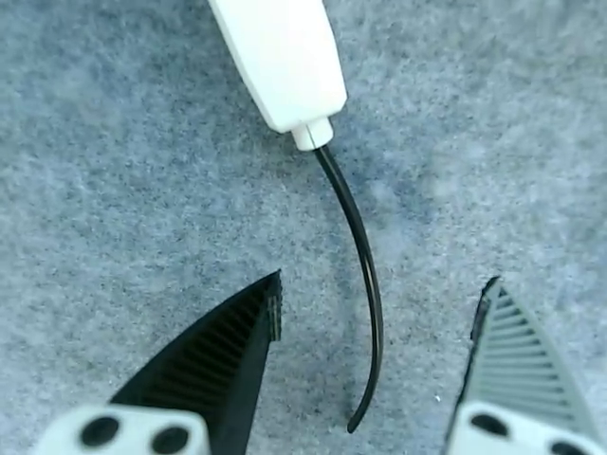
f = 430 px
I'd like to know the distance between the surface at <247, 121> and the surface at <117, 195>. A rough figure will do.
Somewhere around 50 mm.

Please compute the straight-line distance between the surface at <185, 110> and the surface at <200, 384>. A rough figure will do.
Somewhere around 78 mm.

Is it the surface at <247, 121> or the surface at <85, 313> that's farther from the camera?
The farther one is the surface at <85, 313>.

